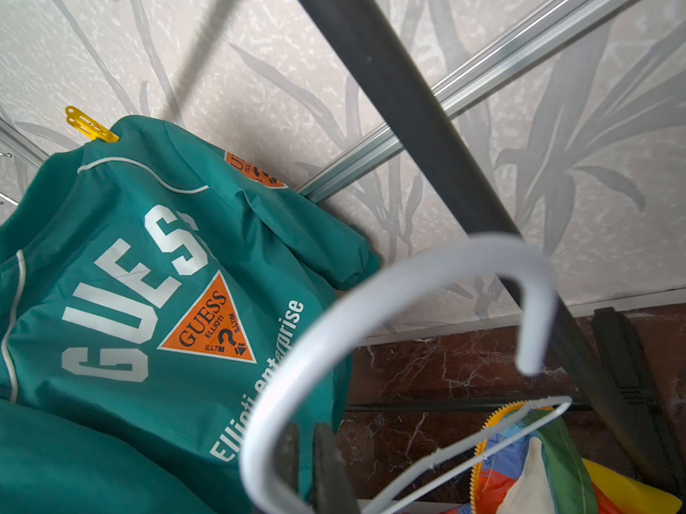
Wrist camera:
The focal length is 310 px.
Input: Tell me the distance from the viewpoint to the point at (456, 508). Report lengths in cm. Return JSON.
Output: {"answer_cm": 35.4}
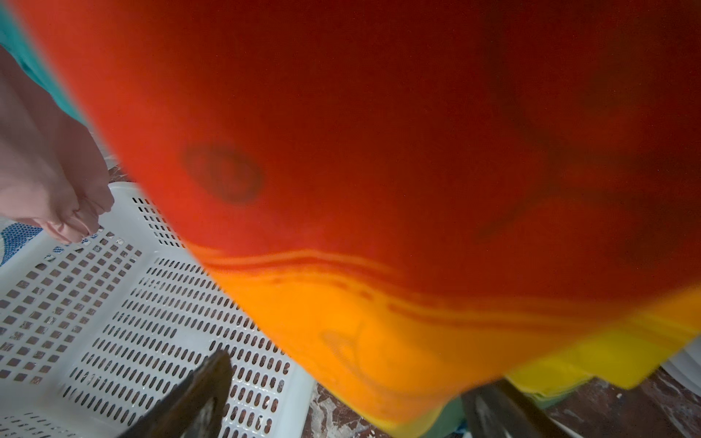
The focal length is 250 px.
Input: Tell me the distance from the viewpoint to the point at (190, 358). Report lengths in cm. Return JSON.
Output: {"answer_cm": 28.5}
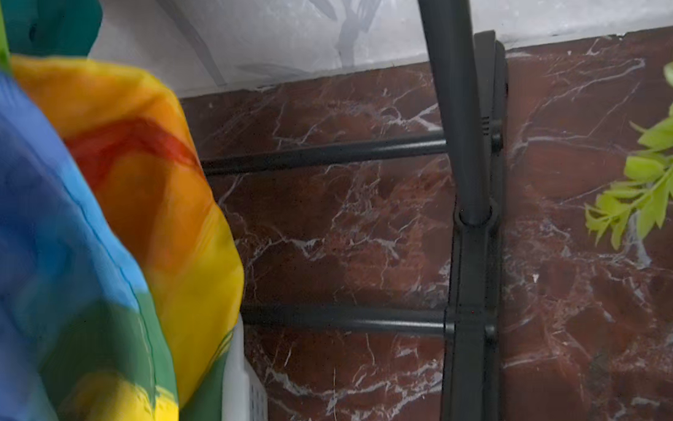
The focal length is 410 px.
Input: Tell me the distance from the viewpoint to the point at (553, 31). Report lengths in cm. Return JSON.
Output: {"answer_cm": 44.2}
